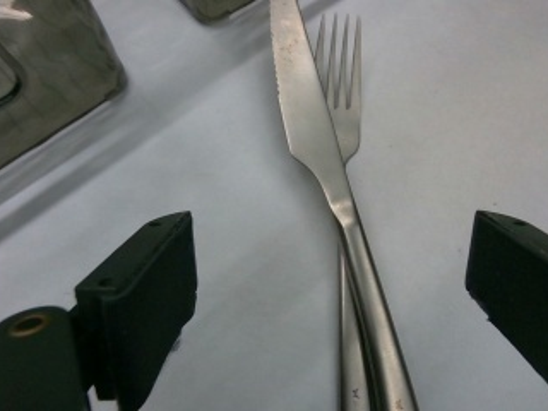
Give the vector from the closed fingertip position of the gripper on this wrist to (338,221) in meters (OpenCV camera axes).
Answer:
(0.007, -0.001, 0.035)

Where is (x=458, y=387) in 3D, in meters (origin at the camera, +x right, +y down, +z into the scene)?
(0.073, 0.073, 0.141)

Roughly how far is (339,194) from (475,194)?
6.9cm

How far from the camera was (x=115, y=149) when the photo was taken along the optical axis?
16.5 centimetres

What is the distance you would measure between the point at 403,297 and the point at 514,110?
11.5 centimetres

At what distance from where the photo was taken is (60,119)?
157mm

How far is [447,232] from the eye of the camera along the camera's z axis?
0.16m

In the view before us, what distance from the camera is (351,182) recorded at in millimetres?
165

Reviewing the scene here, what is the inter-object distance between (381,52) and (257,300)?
137 millimetres

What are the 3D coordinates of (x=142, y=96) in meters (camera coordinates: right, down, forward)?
(-0.059, -0.049, 0.173)

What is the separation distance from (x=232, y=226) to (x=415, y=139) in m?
0.10

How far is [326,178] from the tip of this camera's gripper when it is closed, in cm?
4.1

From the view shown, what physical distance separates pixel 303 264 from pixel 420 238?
5.3cm

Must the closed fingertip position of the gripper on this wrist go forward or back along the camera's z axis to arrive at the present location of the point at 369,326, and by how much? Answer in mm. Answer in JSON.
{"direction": "forward", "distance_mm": 26}

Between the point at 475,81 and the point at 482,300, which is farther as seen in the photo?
the point at 475,81

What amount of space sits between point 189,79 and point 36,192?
0.08 meters

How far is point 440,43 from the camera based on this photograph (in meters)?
0.19

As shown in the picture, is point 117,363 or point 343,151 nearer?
point 117,363

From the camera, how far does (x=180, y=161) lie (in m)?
0.16

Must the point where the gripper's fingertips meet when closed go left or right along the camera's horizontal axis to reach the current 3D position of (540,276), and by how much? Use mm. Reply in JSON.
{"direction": "right", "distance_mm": 34}

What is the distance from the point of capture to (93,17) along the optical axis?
0.14 meters

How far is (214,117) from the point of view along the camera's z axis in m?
0.17

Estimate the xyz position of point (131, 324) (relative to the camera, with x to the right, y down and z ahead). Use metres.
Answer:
(-0.025, 0.021, 0.067)

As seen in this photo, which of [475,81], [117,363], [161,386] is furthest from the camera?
[475,81]

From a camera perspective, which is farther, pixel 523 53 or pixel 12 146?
pixel 523 53

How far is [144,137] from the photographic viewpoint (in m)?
0.17

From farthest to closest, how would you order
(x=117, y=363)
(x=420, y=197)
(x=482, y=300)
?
(x=420, y=197) → (x=482, y=300) → (x=117, y=363)
